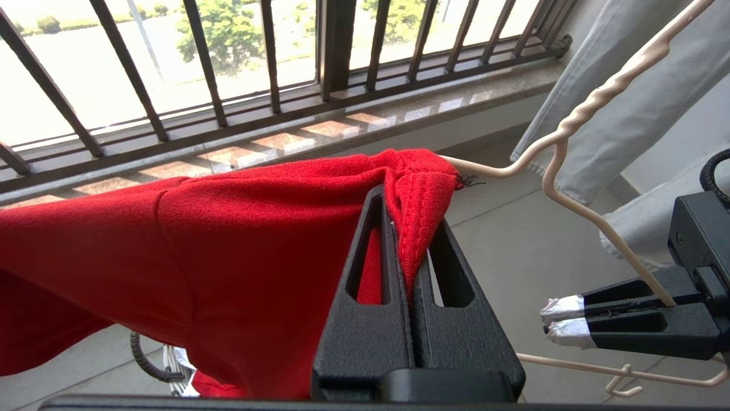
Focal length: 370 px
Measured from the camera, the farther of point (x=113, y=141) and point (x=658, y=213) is point (x=113, y=141).
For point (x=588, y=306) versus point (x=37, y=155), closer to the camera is point (x=588, y=306).
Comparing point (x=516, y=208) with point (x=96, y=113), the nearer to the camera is point (x=96, y=113).
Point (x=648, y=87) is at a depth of 58 centimetres.
